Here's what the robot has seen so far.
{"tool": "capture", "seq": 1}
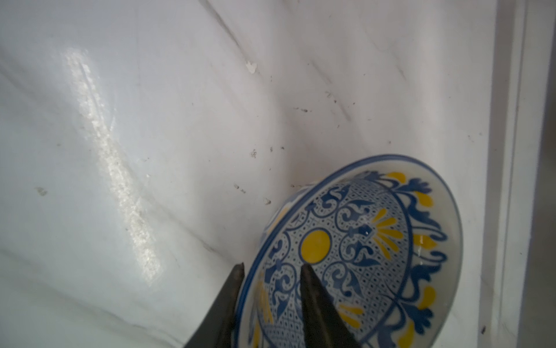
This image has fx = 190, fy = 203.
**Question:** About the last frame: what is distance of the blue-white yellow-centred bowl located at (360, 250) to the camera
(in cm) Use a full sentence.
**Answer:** In camera coordinates, the blue-white yellow-centred bowl located at (360, 250) has a depth of 12.8 centimetres.

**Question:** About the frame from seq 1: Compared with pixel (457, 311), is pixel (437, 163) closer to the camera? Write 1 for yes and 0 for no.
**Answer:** 1

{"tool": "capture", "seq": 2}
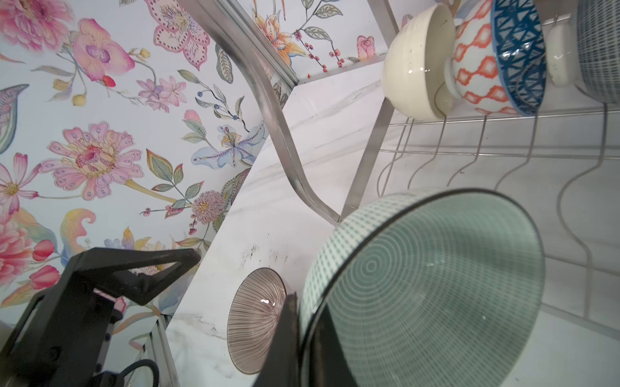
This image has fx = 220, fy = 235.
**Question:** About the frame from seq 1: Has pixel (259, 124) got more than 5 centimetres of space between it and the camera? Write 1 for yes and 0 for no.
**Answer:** 1

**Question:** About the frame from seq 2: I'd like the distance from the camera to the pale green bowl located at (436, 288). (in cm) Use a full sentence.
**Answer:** The depth of the pale green bowl located at (436, 288) is 12.4 centimetres.

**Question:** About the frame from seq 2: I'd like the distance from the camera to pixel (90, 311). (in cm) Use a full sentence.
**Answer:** The estimated depth of pixel (90, 311) from the camera is 16.7 centimetres.

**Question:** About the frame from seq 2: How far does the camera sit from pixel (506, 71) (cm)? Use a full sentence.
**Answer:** The camera sees pixel (506, 71) at a depth of 17.3 centimetres.

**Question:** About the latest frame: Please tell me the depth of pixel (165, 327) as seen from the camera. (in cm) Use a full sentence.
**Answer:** The photo places pixel (165, 327) at a depth of 53.1 centimetres.

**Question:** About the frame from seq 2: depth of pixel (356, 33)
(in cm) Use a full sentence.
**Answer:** Along the camera's viewing axis, pixel (356, 33) is 48.6 centimetres out.

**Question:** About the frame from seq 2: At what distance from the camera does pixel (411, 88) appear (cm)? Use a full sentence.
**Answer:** Looking through the camera, pixel (411, 88) is about 22.6 centimetres away.

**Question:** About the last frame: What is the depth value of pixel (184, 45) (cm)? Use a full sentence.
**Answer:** Measured from the camera, pixel (184, 45) is 52.5 centimetres away.

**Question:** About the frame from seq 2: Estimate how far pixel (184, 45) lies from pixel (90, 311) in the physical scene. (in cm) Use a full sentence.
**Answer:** Measured in 3D, the distance from pixel (90, 311) to pixel (184, 45) is 55.5 centimetres.

